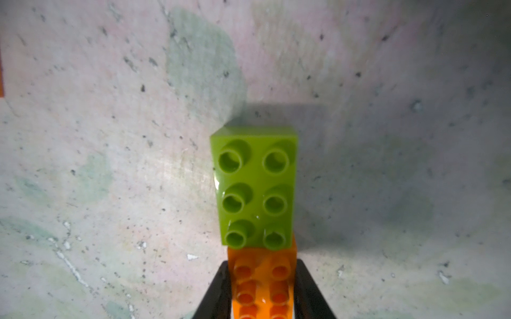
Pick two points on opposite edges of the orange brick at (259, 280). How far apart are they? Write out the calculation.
True size ~ 2.9 cm
Edges: (231, 283), (294, 277)
Apparent size = sqrt((294 - 231)**2 + (283 - 277)**2) = 63 px
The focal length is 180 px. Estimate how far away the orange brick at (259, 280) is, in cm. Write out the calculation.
Distance = focal length * true size / apparent size = 180 * 2.9 / 63 = 8.3 cm
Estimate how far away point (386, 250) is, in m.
0.099
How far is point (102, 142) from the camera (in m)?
0.089
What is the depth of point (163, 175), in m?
0.093
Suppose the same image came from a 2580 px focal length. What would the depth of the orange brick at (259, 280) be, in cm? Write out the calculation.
Distance = focal length * true size / apparent size = 2580 * 2.9 / 63 = 118.8 cm
